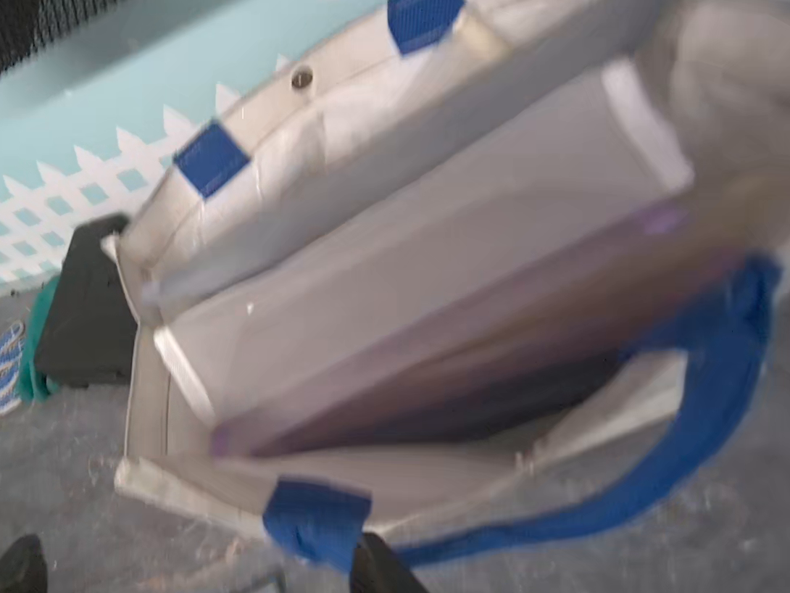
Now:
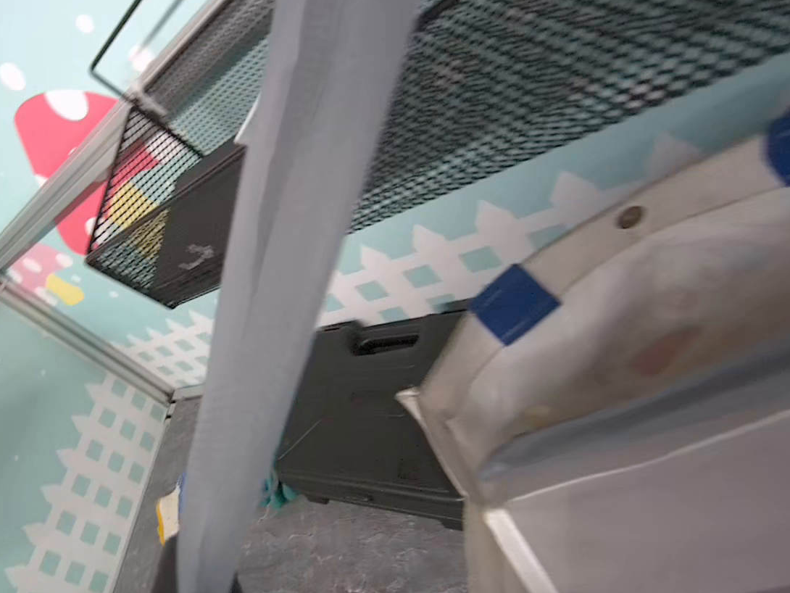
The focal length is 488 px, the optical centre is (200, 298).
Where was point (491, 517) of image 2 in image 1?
[158, 337]
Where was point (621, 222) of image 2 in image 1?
[295, 81]
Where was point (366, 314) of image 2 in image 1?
[129, 205]
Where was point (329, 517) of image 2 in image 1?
[89, 401]
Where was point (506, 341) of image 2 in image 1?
[205, 195]
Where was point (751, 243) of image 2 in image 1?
[381, 109]
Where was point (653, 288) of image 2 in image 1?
[320, 150]
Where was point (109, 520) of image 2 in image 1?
out of view
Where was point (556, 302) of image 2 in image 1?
[246, 159]
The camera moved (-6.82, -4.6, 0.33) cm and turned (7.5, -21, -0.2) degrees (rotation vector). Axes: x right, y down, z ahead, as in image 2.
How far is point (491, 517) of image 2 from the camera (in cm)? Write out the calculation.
Same point in image 1: (158, 337)
Lens distortion: small, but non-square pixels can throw off triangulation
Estimated depth ≈ 22.7 cm
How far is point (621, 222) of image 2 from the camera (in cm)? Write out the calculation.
Same point in image 1: (295, 81)
Lens distortion: small, but non-square pixels can throw off triangulation
Estimated depth ≈ 26.7 cm
